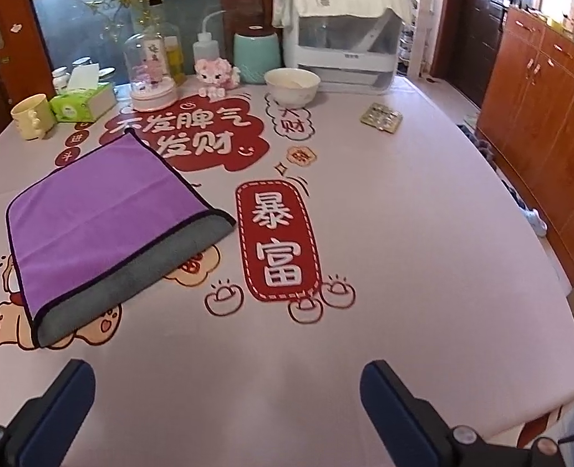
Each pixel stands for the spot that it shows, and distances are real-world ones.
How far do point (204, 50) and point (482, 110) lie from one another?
2104 mm

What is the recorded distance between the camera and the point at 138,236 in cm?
42.3

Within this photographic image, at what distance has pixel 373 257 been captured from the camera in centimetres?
43.4

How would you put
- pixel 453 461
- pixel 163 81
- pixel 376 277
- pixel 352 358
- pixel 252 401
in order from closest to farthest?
pixel 453 461
pixel 252 401
pixel 352 358
pixel 376 277
pixel 163 81

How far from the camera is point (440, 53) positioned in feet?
9.145

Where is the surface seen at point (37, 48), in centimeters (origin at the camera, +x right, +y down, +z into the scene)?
(-64.1, -53.7, 63.8)

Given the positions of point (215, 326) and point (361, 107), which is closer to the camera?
point (215, 326)

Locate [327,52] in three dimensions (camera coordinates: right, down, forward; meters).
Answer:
(0.101, -0.391, 0.661)

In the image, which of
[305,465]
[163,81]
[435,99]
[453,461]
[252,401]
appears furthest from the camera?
[435,99]

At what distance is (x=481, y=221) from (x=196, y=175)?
47.5 cm

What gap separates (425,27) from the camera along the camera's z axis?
2.590 m

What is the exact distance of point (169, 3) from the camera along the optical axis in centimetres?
67.7

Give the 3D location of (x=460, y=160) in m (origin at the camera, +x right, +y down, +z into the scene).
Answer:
(0.356, -0.151, 0.615)

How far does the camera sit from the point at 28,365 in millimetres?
287

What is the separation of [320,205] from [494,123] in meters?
2.119

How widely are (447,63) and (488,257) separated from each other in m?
3.298

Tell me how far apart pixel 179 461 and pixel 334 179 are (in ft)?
1.455

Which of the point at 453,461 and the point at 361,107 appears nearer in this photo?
the point at 453,461

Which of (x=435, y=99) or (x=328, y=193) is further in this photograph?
(x=435, y=99)

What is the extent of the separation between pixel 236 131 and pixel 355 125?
0.238 metres

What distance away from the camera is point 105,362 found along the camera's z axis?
12.10 inches

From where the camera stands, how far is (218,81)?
0.692 metres

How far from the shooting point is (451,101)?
8.643 feet
